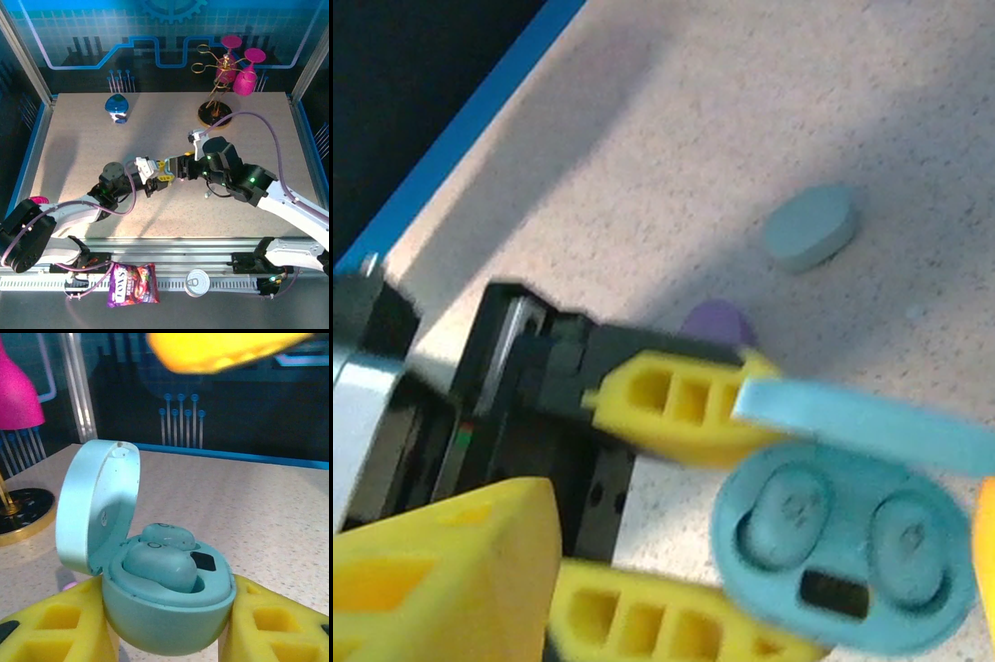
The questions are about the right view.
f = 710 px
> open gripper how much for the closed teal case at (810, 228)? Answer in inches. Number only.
2.4
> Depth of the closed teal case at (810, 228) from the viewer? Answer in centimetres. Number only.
42.5
